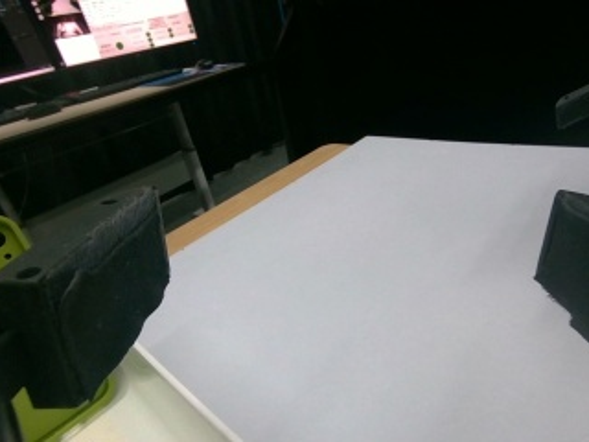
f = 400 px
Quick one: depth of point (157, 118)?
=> 2.120 m.
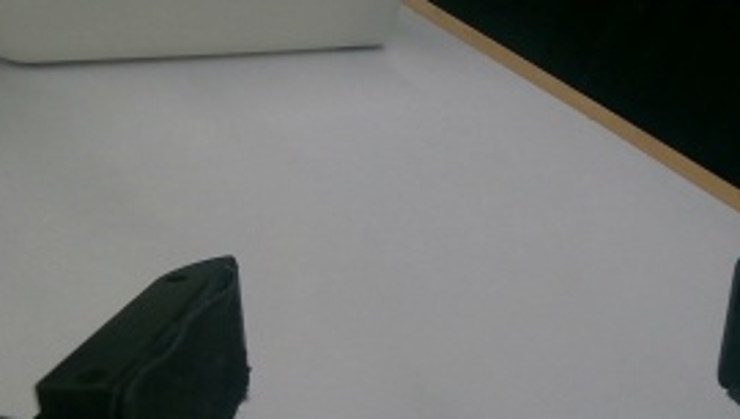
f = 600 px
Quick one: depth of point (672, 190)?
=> 0.401 m.
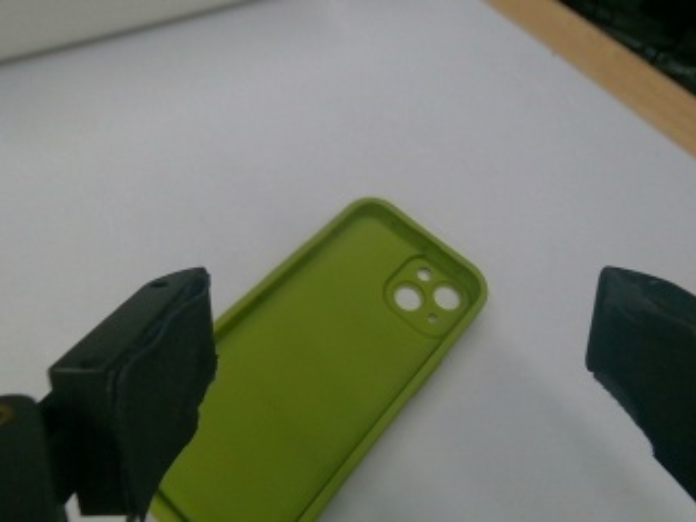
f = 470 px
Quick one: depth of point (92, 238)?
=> 0.208 m.
